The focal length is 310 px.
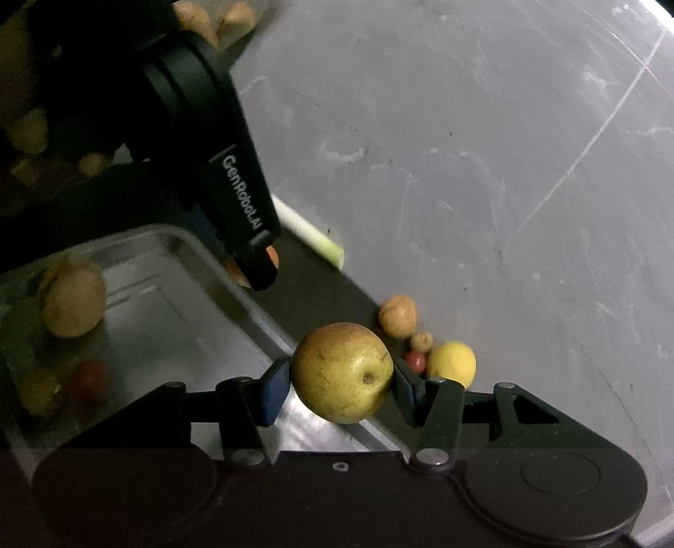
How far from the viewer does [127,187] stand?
0.842 ft

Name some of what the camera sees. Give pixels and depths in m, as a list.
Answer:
- metal tray [177, 304]: 0.210 m
- yellowish fruit [71, 302]: 0.125 m
- pear [342, 371]: 0.123 m

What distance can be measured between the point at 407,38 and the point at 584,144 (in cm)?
21.0

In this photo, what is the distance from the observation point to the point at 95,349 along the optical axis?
0.487 ft

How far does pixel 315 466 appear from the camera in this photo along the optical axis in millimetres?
53

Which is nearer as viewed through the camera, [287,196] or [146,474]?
[146,474]

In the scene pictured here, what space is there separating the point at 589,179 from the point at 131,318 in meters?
0.411

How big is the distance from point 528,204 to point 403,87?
17.4cm

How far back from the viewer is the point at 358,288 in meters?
0.368

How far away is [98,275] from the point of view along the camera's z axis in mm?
145

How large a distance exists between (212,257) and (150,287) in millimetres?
59

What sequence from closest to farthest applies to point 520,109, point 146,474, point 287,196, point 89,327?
point 146,474, point 89,327, point 520,109, point 287,196

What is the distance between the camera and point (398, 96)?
0.278 meters

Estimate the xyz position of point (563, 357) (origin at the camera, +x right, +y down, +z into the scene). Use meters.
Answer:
(0.257, 0.078, 0.290)

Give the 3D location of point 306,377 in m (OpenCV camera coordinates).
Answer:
(-0.014, 0.036, 0.126)

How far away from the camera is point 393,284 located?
35.5cm

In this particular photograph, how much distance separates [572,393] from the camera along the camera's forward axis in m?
0.296

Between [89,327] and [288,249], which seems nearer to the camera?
[89,327]
